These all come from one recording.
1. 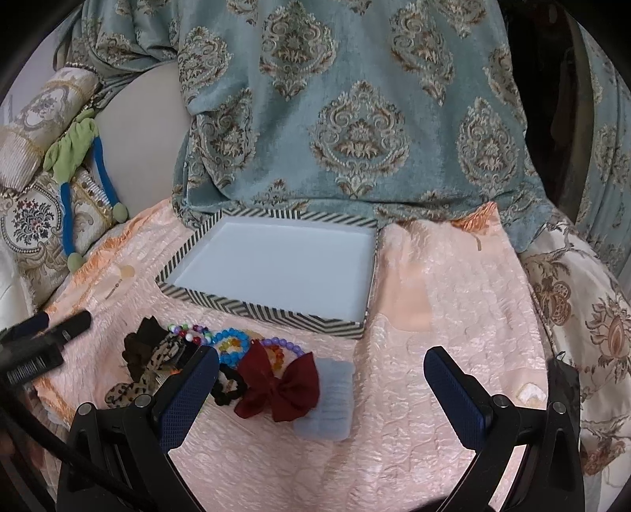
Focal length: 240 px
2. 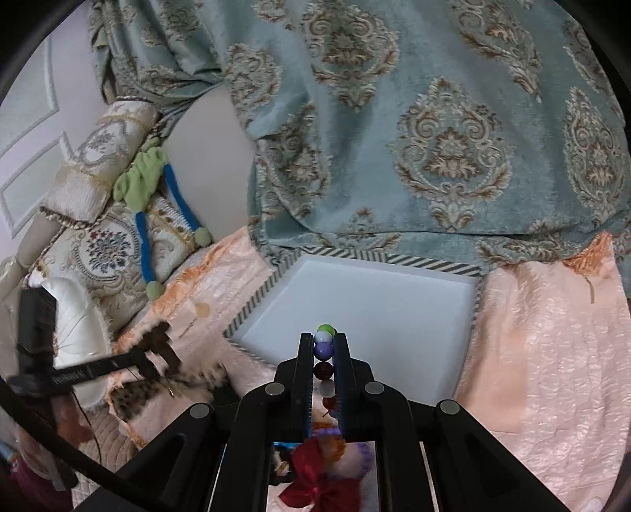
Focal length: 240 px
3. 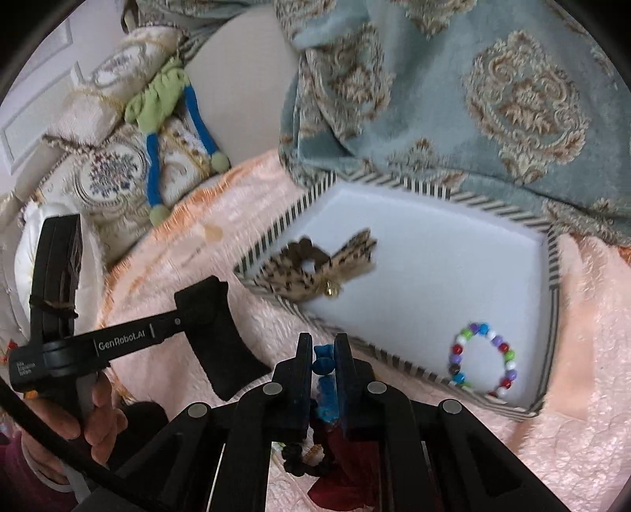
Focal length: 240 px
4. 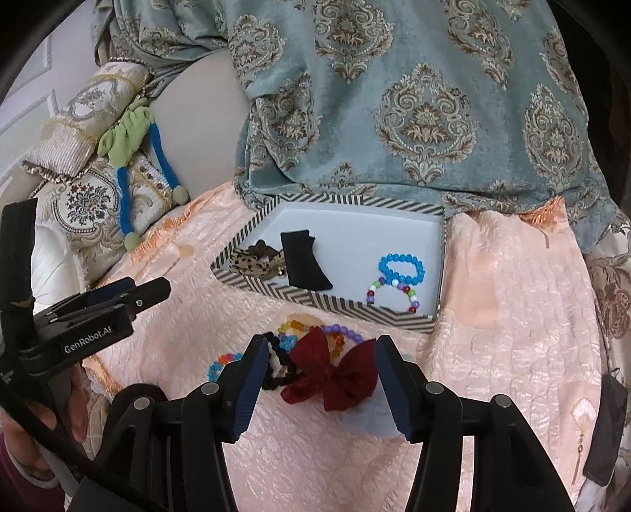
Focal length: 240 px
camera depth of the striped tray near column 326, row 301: 281mm
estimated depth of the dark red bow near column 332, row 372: 200mm
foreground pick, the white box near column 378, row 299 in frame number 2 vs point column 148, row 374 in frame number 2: point column 148, row 374 in frame number 2
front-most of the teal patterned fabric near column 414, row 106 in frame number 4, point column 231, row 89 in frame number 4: the teal patterned fabric near column 414, row 106 in frame number 4
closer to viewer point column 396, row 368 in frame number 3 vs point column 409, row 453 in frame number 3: point column 409, row 453 in frame number 3
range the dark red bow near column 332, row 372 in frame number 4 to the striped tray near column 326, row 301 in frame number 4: 98mm
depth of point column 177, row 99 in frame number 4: 549mm
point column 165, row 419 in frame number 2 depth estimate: 291mm
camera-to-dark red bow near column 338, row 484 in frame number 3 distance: 120mm
